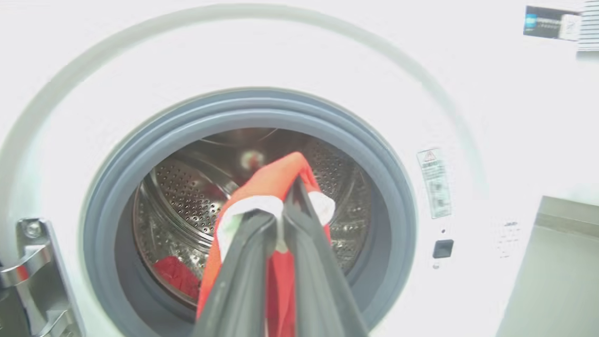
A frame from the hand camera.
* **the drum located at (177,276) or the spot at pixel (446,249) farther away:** the drum located at (177,276)
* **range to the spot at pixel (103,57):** 7in
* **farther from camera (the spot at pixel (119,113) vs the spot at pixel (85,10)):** the spot at pixel (119,113)
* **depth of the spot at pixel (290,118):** 9in
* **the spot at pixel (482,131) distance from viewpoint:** 10in
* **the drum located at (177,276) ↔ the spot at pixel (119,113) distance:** 15in
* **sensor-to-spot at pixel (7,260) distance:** 8in
